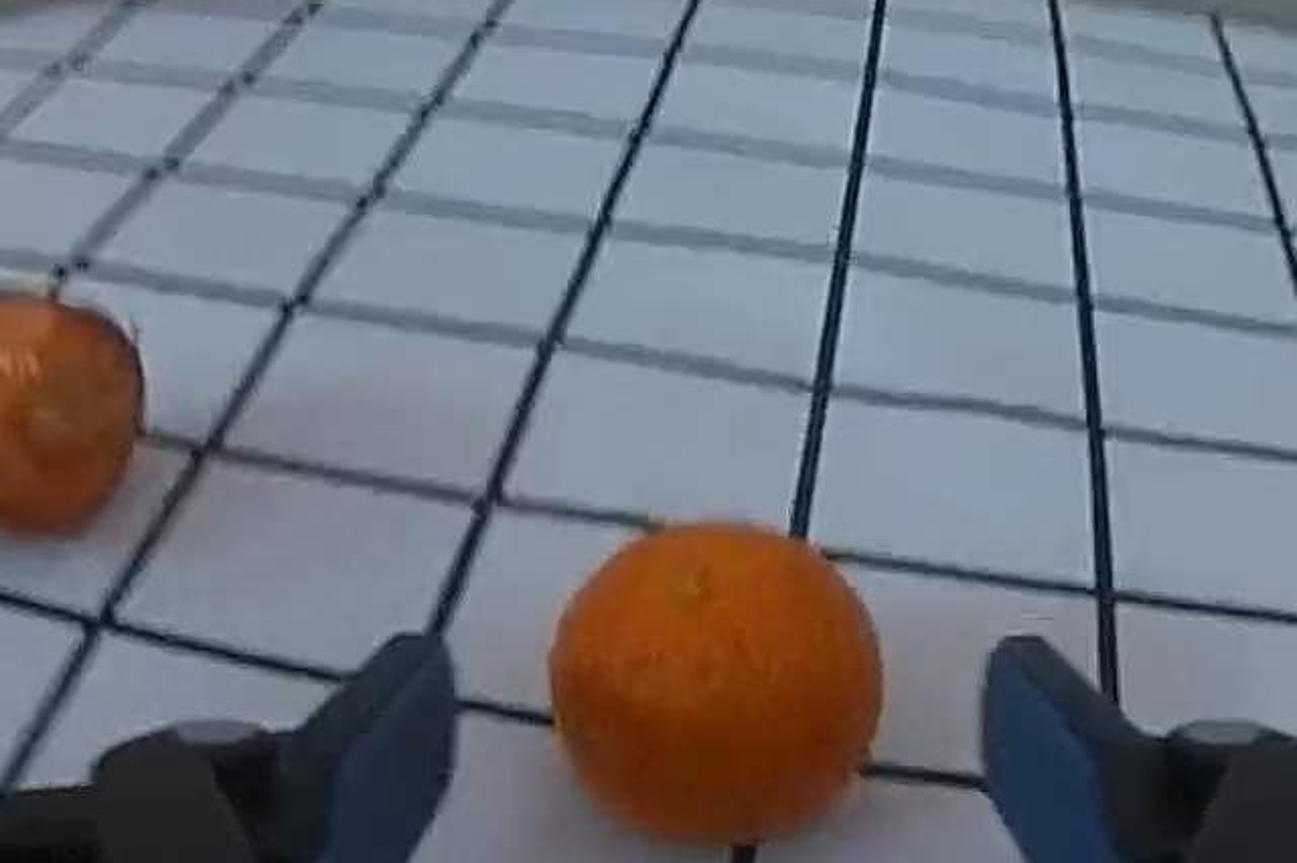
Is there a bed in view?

no

